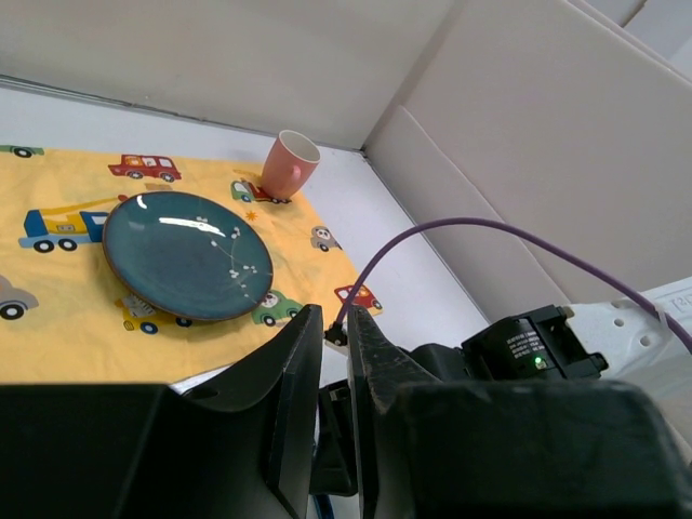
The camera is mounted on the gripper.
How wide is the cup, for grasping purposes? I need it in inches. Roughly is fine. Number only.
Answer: 3
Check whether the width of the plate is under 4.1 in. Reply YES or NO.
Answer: NO
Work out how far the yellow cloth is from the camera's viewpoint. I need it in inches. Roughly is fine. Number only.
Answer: 16
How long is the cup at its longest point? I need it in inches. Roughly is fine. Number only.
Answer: 5
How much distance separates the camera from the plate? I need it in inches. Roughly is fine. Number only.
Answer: 22
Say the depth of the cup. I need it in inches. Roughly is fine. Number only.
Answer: 27
